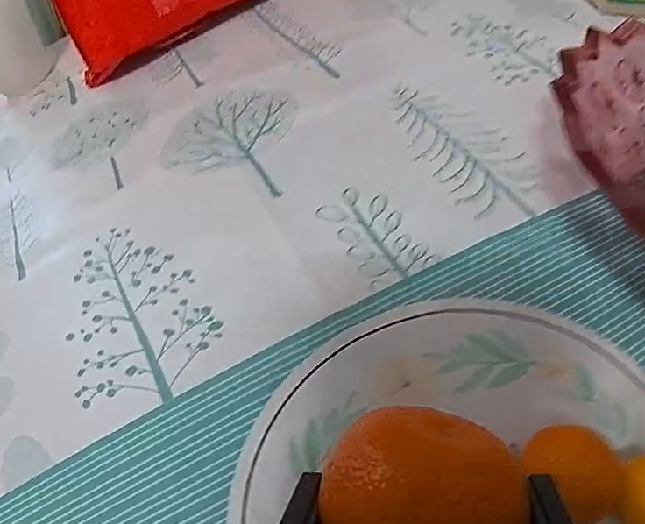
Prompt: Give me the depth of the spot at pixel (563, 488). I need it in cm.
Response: 15.8 centimetres

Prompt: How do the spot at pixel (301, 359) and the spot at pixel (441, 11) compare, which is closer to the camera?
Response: the spot at pixel (301, 359)

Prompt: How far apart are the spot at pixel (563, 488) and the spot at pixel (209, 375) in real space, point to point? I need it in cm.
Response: 16.1 centimetres

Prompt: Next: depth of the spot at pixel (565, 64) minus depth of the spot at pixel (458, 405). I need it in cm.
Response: 3.5 centimetres

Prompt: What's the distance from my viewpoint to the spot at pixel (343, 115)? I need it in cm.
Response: 35.0 centimetres

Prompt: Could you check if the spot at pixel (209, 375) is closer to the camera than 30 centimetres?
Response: yes

